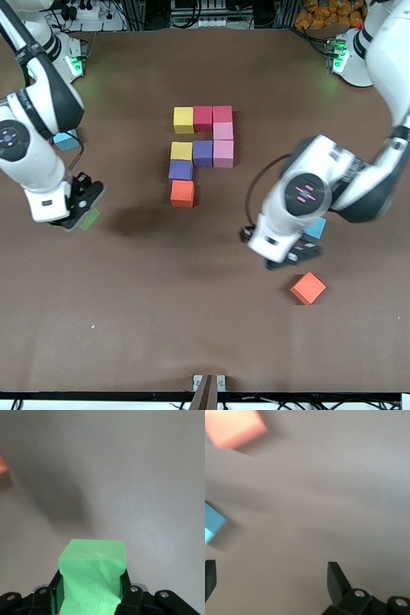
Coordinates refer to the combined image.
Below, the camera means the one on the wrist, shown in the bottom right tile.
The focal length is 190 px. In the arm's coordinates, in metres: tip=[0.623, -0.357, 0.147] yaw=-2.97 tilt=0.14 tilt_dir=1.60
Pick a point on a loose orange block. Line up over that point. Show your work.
Loose orange block: at (226, 414)
Going straight down, the gripper lands at: (279, 516)
Gap right in the image ≈ -0.056 m
Gap up in the image ≈ 0.147 m
Image right, in the arm's axes = (cos(yaw), sin(yaw)) = (cos(-2.97), sin(-2.97)) = (-0.985, -0.171)
Image up, in the arm's axes = (-sin(yaw), cos(yaw)) = (0.171, -0.985)
Move = gap right × image right + gap up × image up = -0.056 × (-0.985, -0.171) + 0.147 × (0.171, -0.985) = (0.080, -0.135) m
Target = tip + move = (0.623, -0.357) + (0.080, -0.135) = (0.703, -0.492) m
Distance to move = √(0.080² + (-0.135)²) = 0.157 m
Lined up already (within 0.02 m)? 0.157 ≥ 0.02, so no
